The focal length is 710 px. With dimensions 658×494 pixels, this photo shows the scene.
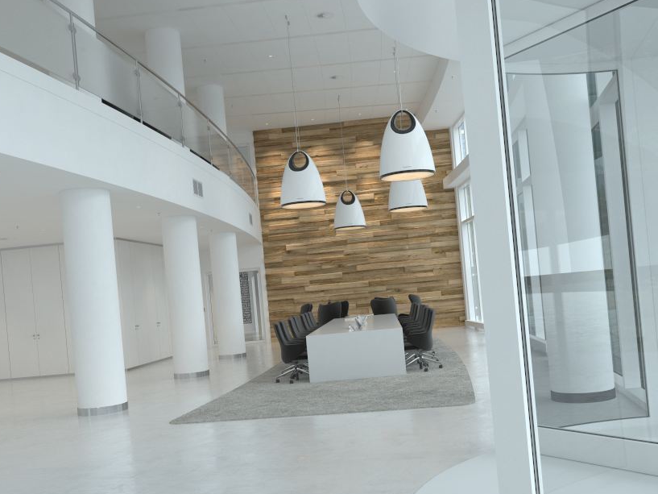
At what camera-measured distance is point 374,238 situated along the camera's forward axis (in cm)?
2234

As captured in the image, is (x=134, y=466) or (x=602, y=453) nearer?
(x=602, y=453)

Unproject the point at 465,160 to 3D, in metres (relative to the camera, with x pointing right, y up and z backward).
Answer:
(3.55, 2.23, -18.51)

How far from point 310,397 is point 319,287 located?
1307cm

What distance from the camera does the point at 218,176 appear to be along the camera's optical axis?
15317 mm

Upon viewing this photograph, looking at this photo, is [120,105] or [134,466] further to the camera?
[120,105]

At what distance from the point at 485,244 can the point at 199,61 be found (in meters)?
14.4

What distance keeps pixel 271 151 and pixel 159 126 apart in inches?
434

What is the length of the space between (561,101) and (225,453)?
16.3 ft

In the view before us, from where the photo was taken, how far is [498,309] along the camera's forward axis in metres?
2.69

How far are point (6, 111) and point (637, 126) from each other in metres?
7.04

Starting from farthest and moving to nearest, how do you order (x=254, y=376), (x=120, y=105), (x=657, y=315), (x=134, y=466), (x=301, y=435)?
(x=254, y=376), (x=120, y=105), (x=301, y=435), (x=134, y=466), (x=657, y=315)

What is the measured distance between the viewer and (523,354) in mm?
2623

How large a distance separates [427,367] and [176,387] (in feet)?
14.3

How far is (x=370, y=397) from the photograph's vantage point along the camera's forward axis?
29.2ft

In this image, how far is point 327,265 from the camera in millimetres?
22430

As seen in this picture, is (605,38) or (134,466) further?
(134,466)

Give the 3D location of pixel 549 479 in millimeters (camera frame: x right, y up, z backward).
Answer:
(809, -853, -2545)

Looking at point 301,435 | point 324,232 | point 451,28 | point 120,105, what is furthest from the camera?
point 324,232

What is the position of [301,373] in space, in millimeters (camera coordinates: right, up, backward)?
(-473, -2192, -12305)

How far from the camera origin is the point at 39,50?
8.57 meters

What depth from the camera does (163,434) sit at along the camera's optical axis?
305 inches

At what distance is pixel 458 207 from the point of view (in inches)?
861
